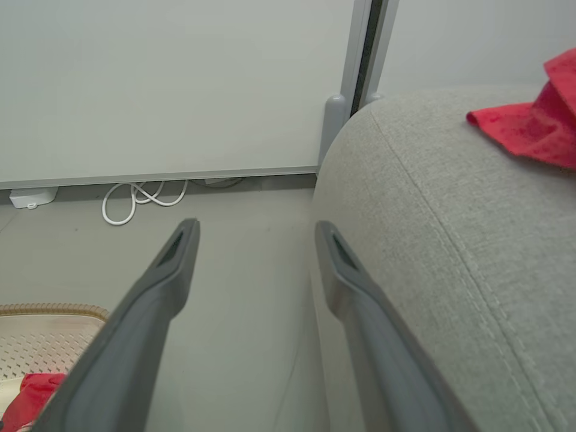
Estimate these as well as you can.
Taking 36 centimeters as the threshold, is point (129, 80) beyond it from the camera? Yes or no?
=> yes
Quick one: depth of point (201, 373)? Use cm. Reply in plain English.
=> Roughly 42.0 centimeters.
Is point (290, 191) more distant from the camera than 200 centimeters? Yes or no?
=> no
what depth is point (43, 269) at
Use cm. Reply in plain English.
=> 52.6 centimeters.
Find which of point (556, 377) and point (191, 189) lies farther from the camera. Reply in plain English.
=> Point (191, 189) is deeper.
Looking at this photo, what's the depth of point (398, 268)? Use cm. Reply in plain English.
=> 18.7 centimeters.
